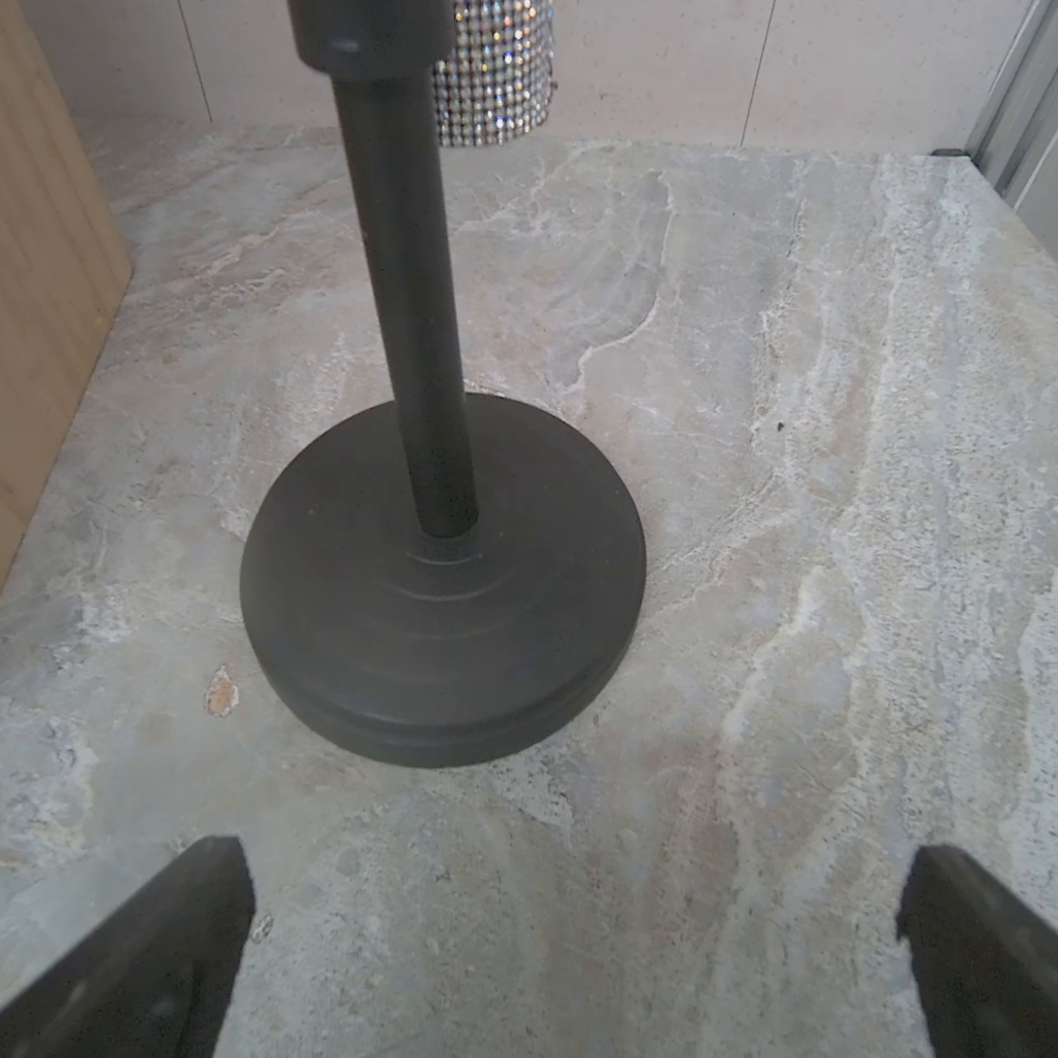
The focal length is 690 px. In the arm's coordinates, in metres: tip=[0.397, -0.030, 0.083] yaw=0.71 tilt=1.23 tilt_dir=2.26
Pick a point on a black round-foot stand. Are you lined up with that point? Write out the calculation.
Black round-foot stand: pixel (441, 571)
Spot straight below the gripper: (558, 986)
Offset right in the picture: about -0.034 m
Offset up in the picture: about 0.080 m
Picture right, in the arm's axes = (cos(yaw), sin(yaw)) = (cos(0.71), sin(0.71)) = (0.758, 0.652)
Picture up, in the arm's axes = (-sin(yaw), cos(yaw)) = (-0.652, 0.758)
Move = offset right * picture right + offset up * picture up = -0.034 * (0.758, 0.652) + 0.080 * (-0.652, 0.758) = (-0.078, 0.038) m
Target = tip + move = (0.397, -0.030) + (-0.078, 0.038) = (0.319, 0.008) m
Distance to move = sqrt((-0.078)^2 + 0.038^2) = 0.087 m
Lined up (within 0.02 m)? 0.087 >= 0.02, so no
